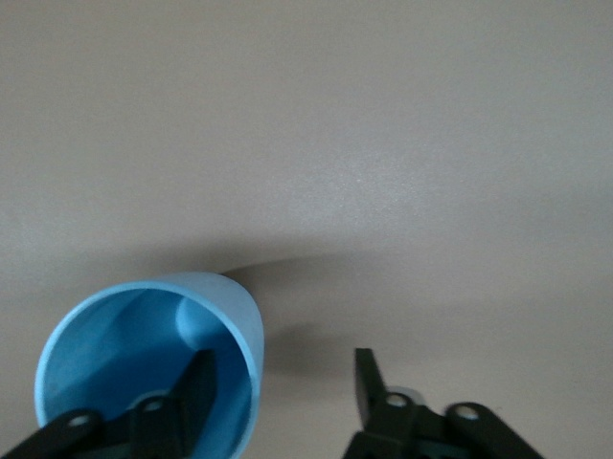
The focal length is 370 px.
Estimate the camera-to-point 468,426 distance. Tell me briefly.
The estimated depth of point 468,426 from the camera is 99 mm.

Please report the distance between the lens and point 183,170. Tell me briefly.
From where the picture was taken, point 183,170 is about 230 mm away.

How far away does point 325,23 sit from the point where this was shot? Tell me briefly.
The distance between the lens and point 325,23 is 230 mm.

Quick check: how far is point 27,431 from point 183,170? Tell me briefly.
Measured point to point, point 27,431 and point 183,170 are 191 mm apart.

